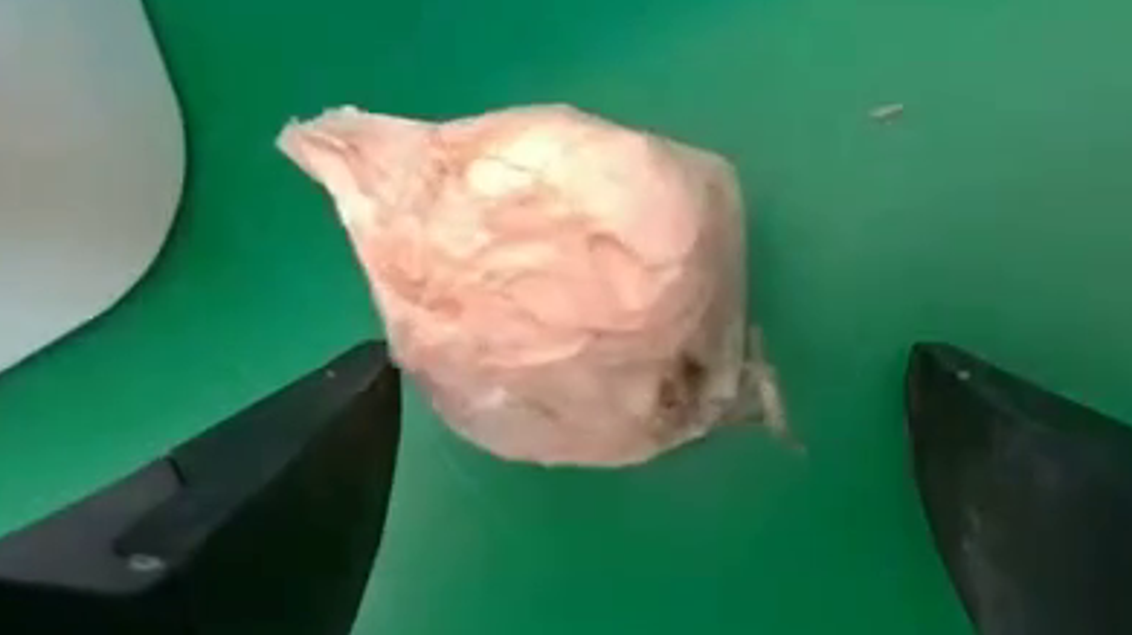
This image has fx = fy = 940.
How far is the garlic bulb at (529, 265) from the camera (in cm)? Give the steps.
Actual size ≈ 3.8 cm
Edge pixels: (499, 113), (569, 465)
Apparent size = sqrt((569 - 499)^2 + (465 - 113)^2) = 359 px
Distance = focal length * actual size / apparent size = 940 * 3.8 / 359 = 9.9 cm
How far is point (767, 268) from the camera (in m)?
0.119
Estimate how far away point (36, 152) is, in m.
0.111
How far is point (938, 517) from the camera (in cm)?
8.8
